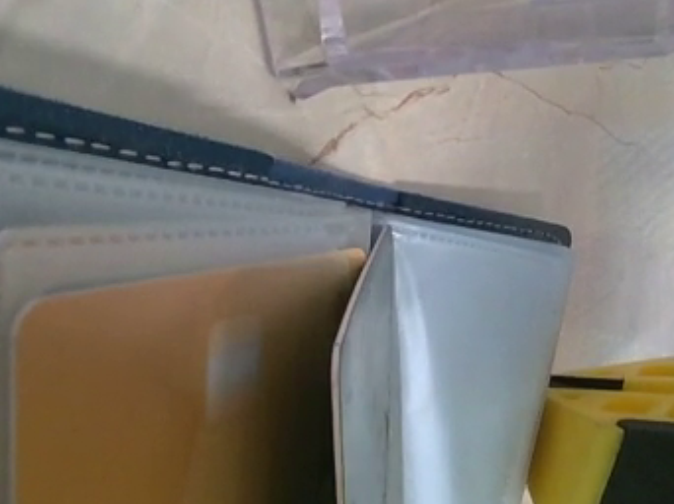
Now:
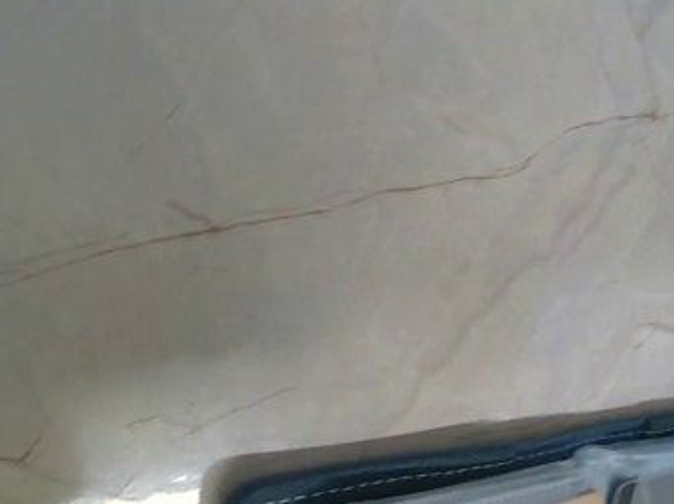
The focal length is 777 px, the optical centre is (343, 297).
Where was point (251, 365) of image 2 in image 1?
out of view
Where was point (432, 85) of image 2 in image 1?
out of view
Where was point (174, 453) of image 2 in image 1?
out of view
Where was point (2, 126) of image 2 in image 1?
out of view
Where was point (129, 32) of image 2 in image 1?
out of view
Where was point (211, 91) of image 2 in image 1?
out of view
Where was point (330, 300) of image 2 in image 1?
out of view
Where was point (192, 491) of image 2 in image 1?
out of view
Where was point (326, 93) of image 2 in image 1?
out of view
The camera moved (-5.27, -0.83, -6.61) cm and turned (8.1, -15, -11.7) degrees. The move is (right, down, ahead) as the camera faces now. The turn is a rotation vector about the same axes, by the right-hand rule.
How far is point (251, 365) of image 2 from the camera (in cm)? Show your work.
Match in image 1: out of view, so can't triangulate
Depth by eye ≈ 11.6 cm
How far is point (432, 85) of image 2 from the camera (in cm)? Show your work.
Match in image 1: out of view, so can't triangulate
Depth by eye ≈ 12.3 cm
